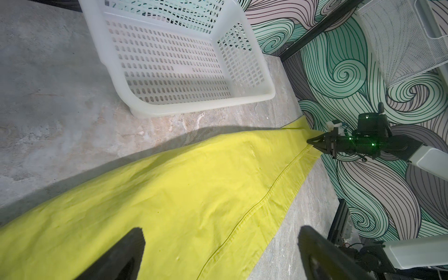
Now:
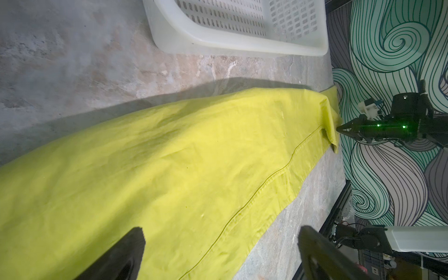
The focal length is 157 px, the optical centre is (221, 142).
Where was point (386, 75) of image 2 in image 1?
[343, 100]
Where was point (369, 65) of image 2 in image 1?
[327, 94]
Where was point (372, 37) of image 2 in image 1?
[323, 73]
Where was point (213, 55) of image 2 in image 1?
[183, 113]
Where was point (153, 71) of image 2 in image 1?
[132, 133]
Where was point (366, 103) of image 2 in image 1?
[334, 122]
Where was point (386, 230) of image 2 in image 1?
[384, 247]
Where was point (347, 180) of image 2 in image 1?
[341, 199]
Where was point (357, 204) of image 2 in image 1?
[358, 222]
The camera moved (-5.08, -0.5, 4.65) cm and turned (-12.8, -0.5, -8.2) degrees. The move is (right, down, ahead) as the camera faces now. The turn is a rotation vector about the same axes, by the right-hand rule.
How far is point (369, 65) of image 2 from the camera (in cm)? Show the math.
Same point in image 1: (327, 94)
Lens distortion: small, but non-square pixels can throw off triangulation
Depth ≈ 61.9 cm
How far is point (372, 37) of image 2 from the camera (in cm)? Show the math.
Same point in image 1: (323, 73)
Lens distortion: small, but non-square pixels can throw off triangulation
Depth ≈ 58.9 cm
